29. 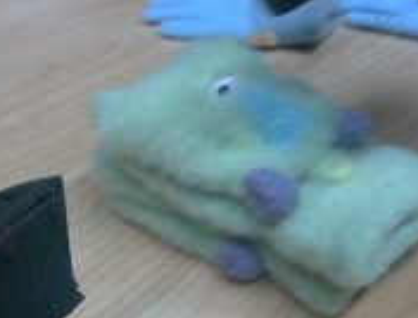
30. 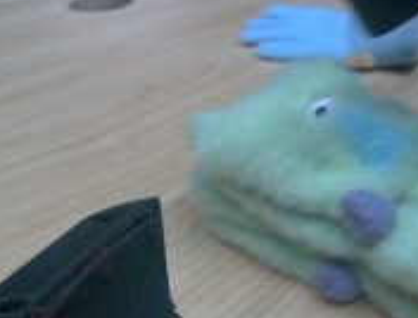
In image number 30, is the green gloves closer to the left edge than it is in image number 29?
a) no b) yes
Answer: a
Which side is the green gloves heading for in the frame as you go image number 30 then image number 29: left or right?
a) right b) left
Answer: b
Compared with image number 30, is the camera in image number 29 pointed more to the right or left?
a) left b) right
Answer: b
